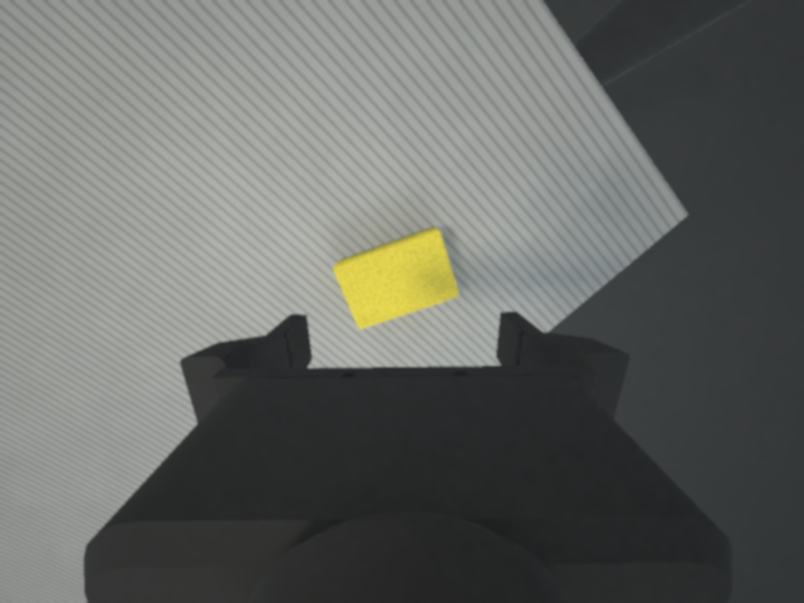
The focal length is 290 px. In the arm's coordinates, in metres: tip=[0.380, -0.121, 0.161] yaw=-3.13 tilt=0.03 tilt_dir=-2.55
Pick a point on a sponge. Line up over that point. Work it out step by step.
Sponge: at (397, 278)
Going straight down, the gripper lands at: (399, 273)
Gap right in the picture ≈ -0.002 m
Gap up in the picture ≈ -0.005 m
Picture right, in the arm's axes = (cos(yaw), sin(yaw)) = (cos(-3.13), sin(-3.13)) = (-1.000, -0.012)
Picture up, in the arm's axes = (-sin(yaw), cos(yaw)) = (0.012, -1.000)
Move = gap right × picture right + gap up × picture up = -0.002 × (-1.000, -0.012) + (-0.005) × (0.012, -1.000) = (0.002, 0.005) m
Target = tip + move = (0.380, -0.121) + (0.002, 0.005) = (0.382, -0.116) m
Length of the move = √(0.002² + 0.005²) = 0.005 m
Lined up before moving (within 0.02 m)? 0.005 < 0.02, so yes
